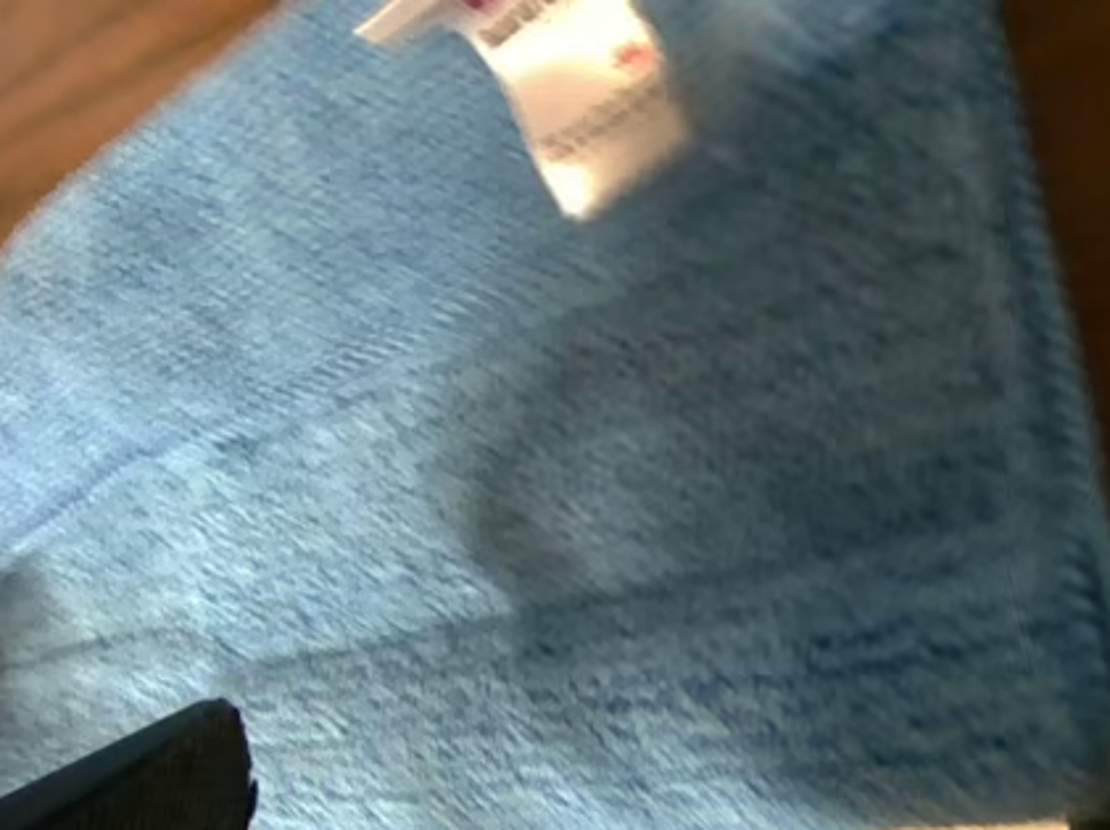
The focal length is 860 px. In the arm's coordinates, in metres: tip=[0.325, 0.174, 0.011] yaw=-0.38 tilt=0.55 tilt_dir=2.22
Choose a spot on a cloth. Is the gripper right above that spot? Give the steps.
Cloth: pixel (599, 509)
Where the gripper would land: (703, 739)
Gap right in the picture ≈ -0.017 m
Gap up in the picture ≈ 0.027 m
Picture right, in the arm's axes = (cos(yaw), sin(yaw)) = (cos(-0.38), sin(-0.38)) = (0.929, -0.371)
Picture up, in the arm's axes = (-sin(yaw), cos(yaw)) = (0.371, 0.929)
Move = gap right · picture right + gap up · picture up = -0.017 · (0.929, -0.371) + 0.027 · (0.371, 0.929) = (-0.006, 0.031) m
New position = tip + move = (0.325, 0.174) + (-0.006, 0.031) = (0.319, 0.205) m
Length of the move = √((-0.006)² + 0.031²) = 0.032 m
Lined up (within 0.02 m)? 0.032 ≥ 0.02, so no
